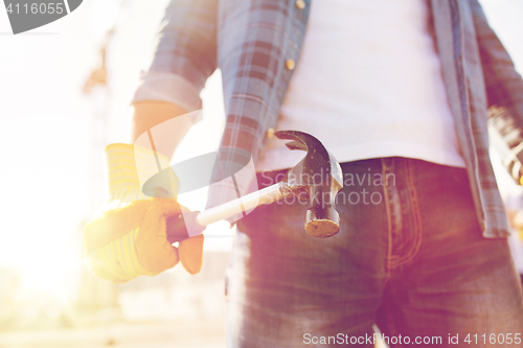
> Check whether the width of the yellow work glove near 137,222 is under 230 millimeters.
Yes.
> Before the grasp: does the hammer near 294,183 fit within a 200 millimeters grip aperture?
Yes.
